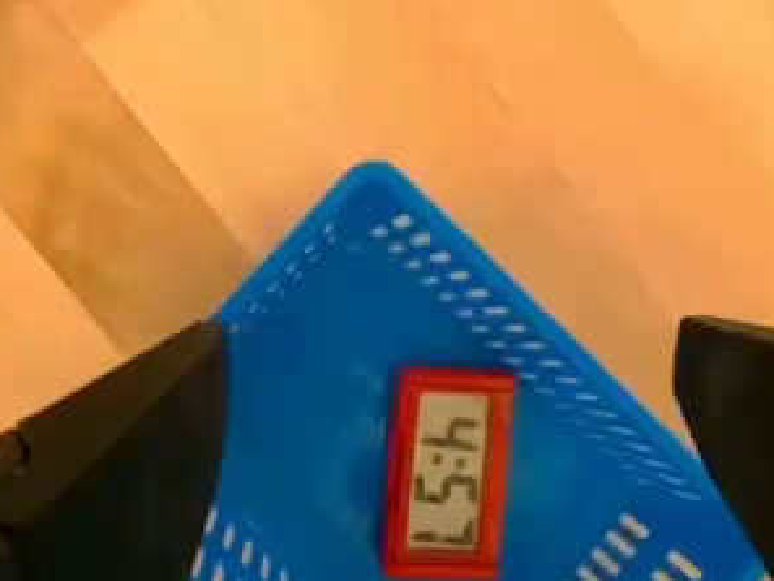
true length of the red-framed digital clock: 6.2 centimetres.
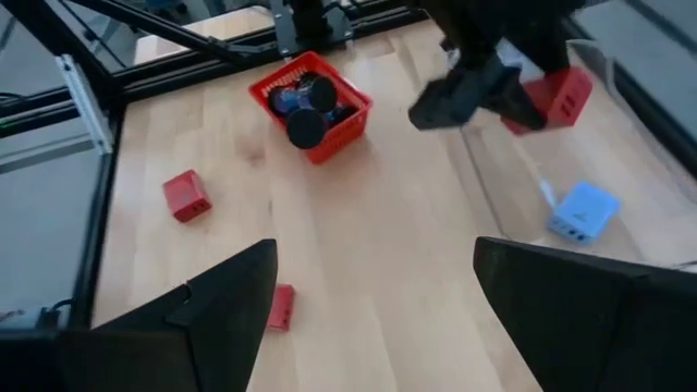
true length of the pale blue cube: 6.4 centimetres.
